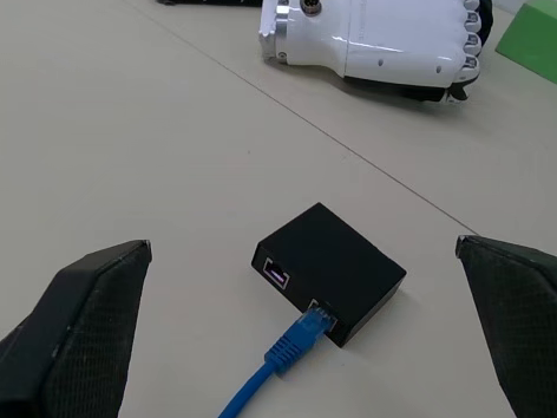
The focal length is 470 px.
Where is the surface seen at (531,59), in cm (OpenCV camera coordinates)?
(29.6, -17.5, 55.5)

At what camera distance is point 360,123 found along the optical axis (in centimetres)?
35.3

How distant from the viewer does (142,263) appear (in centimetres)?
9.6

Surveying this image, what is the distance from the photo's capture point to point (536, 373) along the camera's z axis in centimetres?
7.6

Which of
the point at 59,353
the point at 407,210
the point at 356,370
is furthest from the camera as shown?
the point at 407,210

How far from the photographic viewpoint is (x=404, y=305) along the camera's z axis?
0.23 metres

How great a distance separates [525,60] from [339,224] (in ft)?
1.47

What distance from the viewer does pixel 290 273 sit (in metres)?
0.21

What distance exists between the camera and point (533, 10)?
528 millimetres

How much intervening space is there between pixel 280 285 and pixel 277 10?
8.67 inches

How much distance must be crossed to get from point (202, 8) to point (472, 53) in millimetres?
236

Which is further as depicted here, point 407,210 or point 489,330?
point 407,210

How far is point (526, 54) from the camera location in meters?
0.55

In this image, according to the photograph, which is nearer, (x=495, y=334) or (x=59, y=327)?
(x=59, y=327)

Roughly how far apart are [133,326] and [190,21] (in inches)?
14.46

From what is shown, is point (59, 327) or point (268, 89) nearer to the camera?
point (59, 327)

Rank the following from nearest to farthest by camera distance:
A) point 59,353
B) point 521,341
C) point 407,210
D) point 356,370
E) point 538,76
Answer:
1. point 59,353
2. point 521,341
3. point 356,370
4. point 407,210
5. point 538,76

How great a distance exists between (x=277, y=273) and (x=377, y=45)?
0.21 m

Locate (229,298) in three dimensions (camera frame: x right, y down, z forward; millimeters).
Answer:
(-23, 41, 216)

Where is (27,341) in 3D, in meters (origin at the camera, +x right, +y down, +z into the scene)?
(-0.034, 0.018, 0.061)

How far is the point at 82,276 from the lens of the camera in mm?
74

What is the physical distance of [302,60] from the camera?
367 millimetres

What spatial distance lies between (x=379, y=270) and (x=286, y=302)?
47 millimetres
